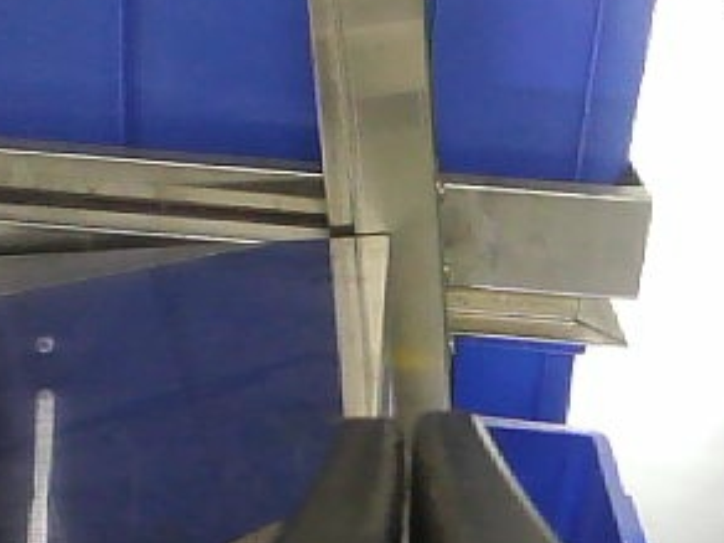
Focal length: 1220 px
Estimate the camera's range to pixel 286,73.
Maybe 76.0 cm.

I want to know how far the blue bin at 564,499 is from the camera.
Depth: 132.9 cm.

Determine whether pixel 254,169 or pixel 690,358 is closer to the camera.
Pixel 254,169, by the look of it.

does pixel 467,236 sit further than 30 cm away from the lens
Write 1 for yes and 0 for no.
1

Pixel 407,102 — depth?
Estimated at 66.9 cm.

